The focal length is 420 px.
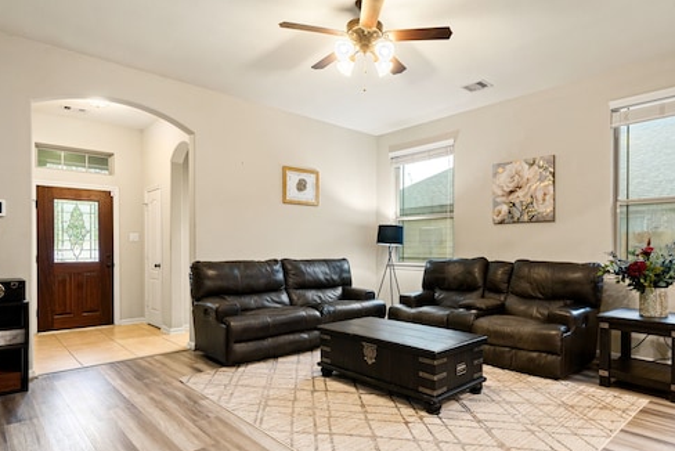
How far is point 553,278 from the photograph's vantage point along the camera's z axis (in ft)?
13.5

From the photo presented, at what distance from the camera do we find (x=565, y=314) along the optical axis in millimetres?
3511

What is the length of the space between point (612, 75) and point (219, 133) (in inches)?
167

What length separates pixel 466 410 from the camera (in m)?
2.82

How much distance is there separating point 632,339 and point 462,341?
2069mm

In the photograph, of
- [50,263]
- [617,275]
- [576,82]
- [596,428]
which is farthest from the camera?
[50,263]

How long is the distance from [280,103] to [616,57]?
363 cm

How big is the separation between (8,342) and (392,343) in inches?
117

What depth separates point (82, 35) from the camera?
3.77 meters

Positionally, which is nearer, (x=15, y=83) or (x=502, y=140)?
(x=15, y=83)

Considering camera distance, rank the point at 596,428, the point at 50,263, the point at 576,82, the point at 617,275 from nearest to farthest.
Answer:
the point at 596,428
the point at 617,275
the point at 576,82
the point at 50,263

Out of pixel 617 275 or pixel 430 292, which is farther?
pixel 430 292

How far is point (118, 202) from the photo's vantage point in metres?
6.60

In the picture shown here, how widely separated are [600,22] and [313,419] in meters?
3.66

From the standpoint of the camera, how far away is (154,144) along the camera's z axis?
6420mm

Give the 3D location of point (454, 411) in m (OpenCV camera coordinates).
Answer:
(0.81, 1.29, 2.80)

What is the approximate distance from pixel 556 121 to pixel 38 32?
16.3 feet

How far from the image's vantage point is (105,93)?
4254 millimetres

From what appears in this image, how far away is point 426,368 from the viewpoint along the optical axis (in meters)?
2.81

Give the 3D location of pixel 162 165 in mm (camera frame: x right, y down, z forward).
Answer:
(-2430, -826, 6151)

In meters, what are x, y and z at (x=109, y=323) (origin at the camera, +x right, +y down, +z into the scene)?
(-3.35, 1.46, 6.44)

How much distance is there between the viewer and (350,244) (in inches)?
249

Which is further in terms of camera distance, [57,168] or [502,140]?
[57,168]
